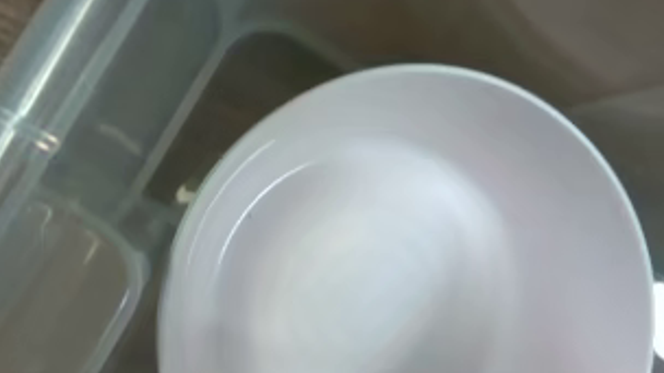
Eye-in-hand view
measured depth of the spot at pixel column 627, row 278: 174 mm
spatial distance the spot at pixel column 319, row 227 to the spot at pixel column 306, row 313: 24 mm
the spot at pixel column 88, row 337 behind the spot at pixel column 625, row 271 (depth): 27 mm
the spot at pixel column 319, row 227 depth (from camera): 193 mm
